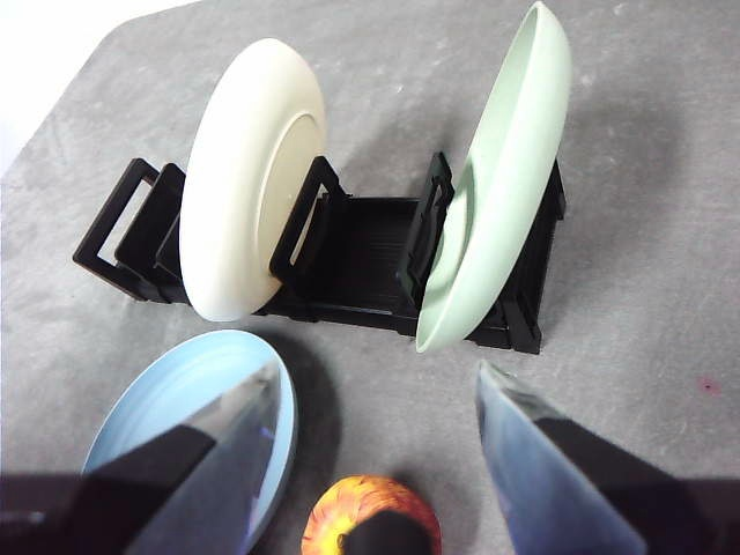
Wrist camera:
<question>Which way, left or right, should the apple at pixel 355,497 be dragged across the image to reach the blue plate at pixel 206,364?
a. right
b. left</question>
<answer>b</answer>
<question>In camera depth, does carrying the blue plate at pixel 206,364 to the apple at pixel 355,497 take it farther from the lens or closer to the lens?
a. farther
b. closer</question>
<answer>b</answer>
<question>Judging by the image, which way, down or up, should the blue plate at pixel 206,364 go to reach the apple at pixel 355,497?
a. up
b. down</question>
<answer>b</answer>
